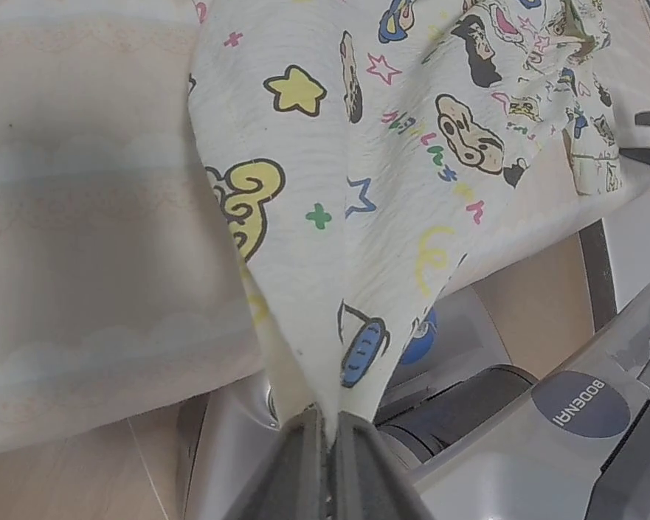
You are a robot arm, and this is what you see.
What depth does the camera see point (612,411) at? Answer in inches.
Approximately 9.1 in.
Okay, point (279,158) versus point (620,84): which one's closer to the camera?
Point (279,158).
Depth of point (436,66) from the viewer? Answer in inches.
Approximately 7.7 in.
Say how much deeper point (533,277) sits than point (15,15). Answer in inches.
Approximately 36.9 in.
